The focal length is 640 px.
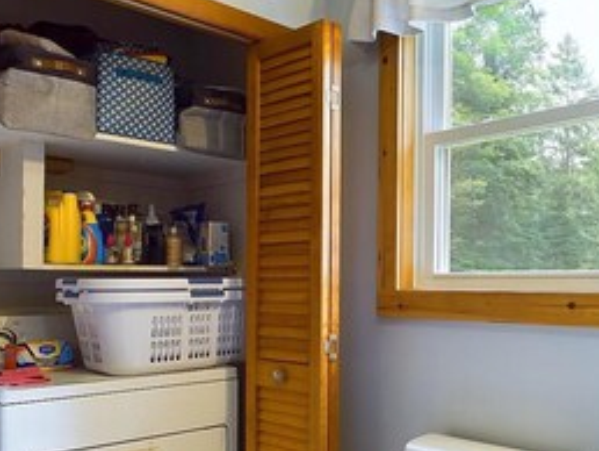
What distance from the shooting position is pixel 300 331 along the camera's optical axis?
79.7 inches

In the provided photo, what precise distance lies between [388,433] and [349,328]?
0.40 m

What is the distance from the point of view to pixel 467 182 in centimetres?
196

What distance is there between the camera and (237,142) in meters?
2.53

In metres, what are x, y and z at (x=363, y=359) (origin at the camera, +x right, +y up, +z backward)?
(0.23, -0.46, -2.17)

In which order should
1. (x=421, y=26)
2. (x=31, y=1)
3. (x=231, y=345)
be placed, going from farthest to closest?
(x=31, y=1), (x=231, y=345), (x=421, y=26)

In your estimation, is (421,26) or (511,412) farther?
(421,26)

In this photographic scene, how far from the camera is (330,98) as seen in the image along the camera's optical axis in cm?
204

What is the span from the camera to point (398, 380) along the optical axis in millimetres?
2018

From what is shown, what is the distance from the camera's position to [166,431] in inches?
84.8

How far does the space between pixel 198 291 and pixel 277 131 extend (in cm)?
61

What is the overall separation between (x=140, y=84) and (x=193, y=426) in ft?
3.83

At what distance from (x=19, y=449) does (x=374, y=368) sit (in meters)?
1.05

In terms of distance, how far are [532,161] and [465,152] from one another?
247 mm

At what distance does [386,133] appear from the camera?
6.93 feet

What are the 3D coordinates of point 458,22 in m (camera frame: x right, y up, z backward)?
(0.50, 0.61, -2.00)

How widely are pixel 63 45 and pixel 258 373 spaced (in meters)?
1.27

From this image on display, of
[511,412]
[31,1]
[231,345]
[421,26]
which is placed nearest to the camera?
[511,412]

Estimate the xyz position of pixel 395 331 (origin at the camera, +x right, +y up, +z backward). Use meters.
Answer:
(0.32, -0.35, -2.05)

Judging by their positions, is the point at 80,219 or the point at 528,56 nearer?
the point at 528,56

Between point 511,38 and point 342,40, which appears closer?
point 511,38

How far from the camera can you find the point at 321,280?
6.45ft

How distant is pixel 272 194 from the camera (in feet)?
7.20
